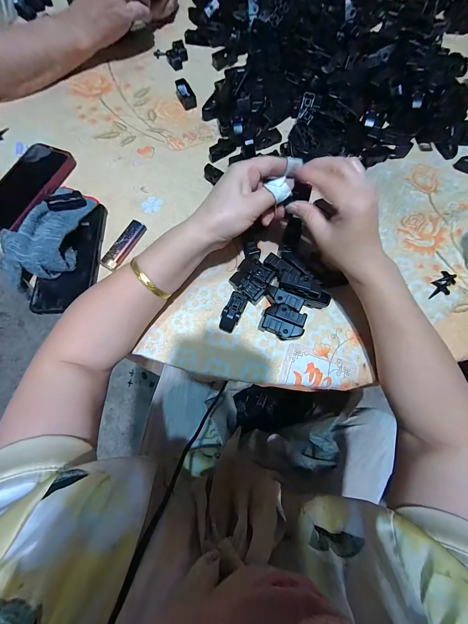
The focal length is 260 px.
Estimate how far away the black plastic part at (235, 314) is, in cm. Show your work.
Edges: (242, 293), (223, 331)
Physical span: about 5.3 cm
Span in pixels = sqrt((242 - 223)^2 + (331 - 293)^2) = 42 px
Depth = focal length * physical span / span in pixels = 260 * 5.3 / 42 = 32.8 cm
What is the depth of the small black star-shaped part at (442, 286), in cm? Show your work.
Edges: (430, 284), (455, 284)
Physical span: about 3.2 cm
Span in pixels = 455 - 430 = 25 px
Depth = focal length * physical span / span in pixels = 260 * 3.2 / 25 = 33.3 cm
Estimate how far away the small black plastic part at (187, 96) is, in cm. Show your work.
Edges: (177, 79), (193, 109)
Physical span: about 5.7 cm
Span in pixels = sqrt((193 - 177)^2 + (109 - 79)^2) = 34 px
Depth = focal length * physical span / span in pixels = 260 * 5.7 / 34 = 43.6 cm
